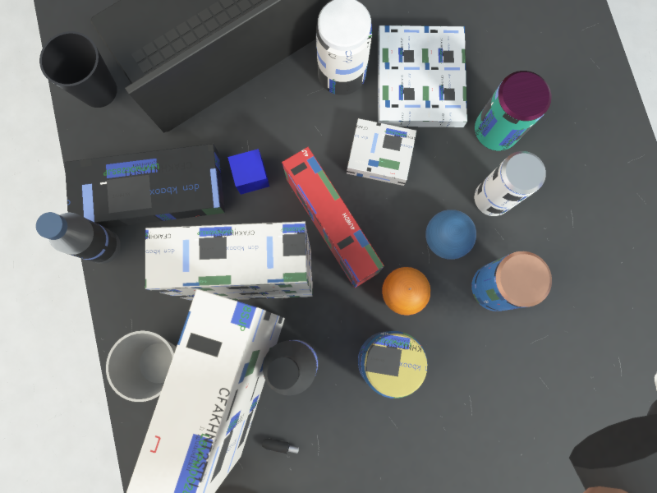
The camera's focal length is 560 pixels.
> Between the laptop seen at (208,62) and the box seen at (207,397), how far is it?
Around 0.401 meters.
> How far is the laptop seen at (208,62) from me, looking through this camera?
Around 0.669 meters.
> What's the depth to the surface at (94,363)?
Around 1.483 meters.
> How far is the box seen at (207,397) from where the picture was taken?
Around 0.468 meters.
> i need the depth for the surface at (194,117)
Around 0.818 meters.
